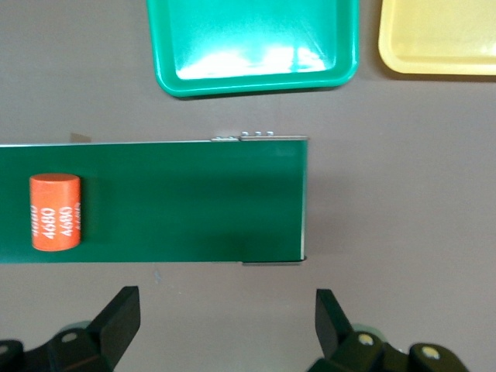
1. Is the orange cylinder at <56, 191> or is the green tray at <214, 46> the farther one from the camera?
the green tray
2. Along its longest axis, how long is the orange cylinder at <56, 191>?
roughly 3.5 inches
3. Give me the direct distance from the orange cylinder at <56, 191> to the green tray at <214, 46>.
roughly 10.2 inches
